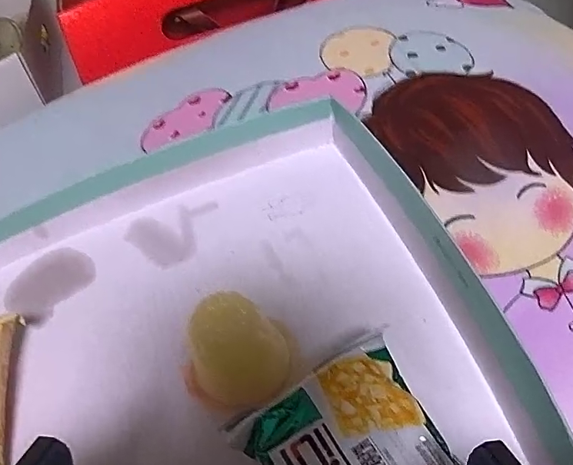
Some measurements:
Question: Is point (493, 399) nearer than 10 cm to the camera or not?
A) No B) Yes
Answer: A

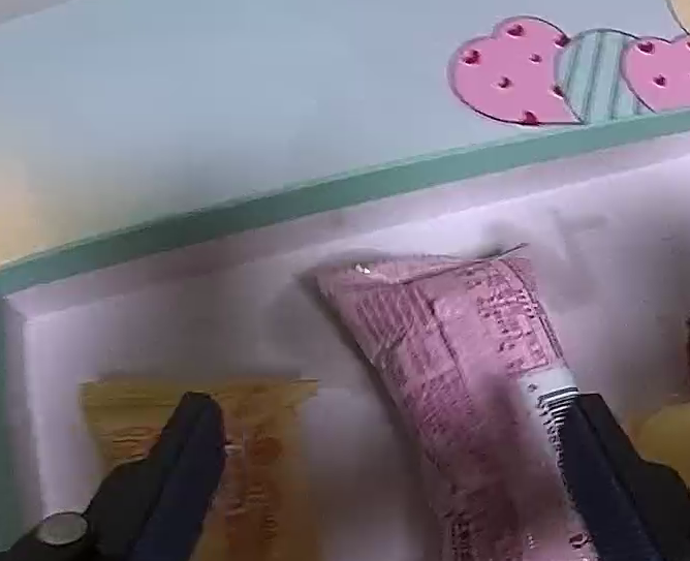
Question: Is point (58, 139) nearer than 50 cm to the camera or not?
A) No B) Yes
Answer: B

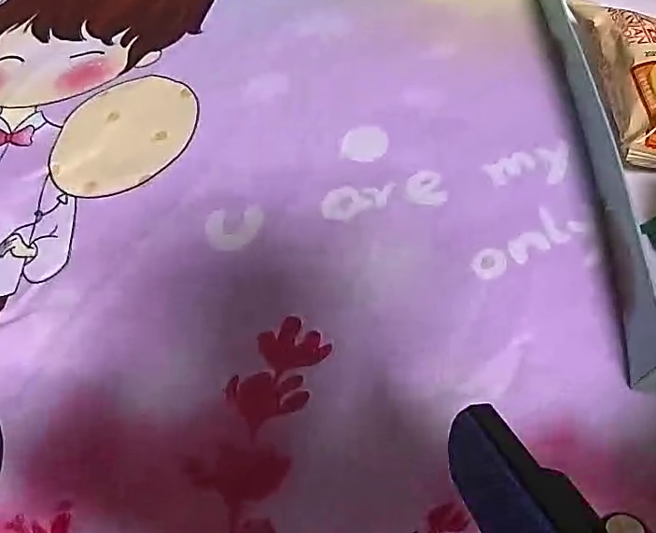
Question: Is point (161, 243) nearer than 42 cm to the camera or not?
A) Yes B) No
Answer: A

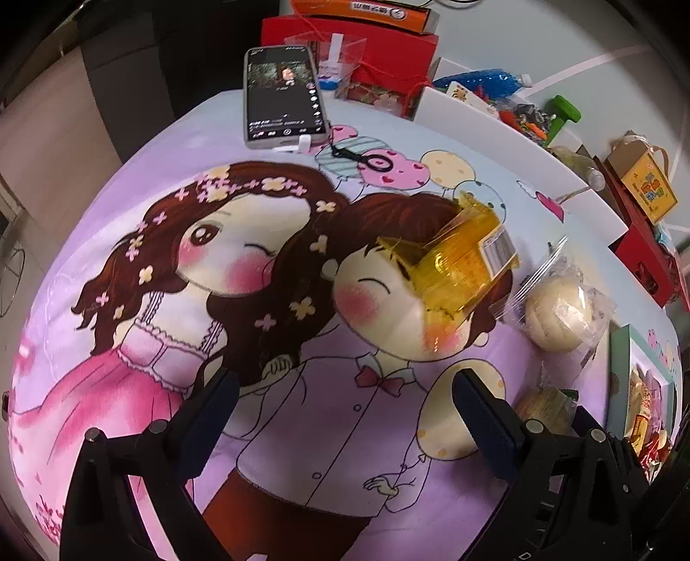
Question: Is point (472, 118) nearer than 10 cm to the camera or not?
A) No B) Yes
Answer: A

